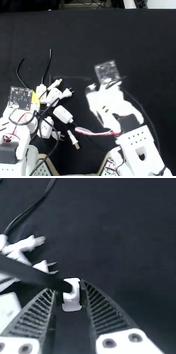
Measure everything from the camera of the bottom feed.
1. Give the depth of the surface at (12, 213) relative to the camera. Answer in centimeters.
25.6 centimeters.
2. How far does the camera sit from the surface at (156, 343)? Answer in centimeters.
19.5 centimeters.
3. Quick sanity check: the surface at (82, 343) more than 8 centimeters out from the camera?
Yes.
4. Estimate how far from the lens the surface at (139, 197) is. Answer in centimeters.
26.5 centimeters.
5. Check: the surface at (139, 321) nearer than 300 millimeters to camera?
Yes.
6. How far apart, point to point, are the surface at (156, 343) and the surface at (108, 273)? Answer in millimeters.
97 millimeters.
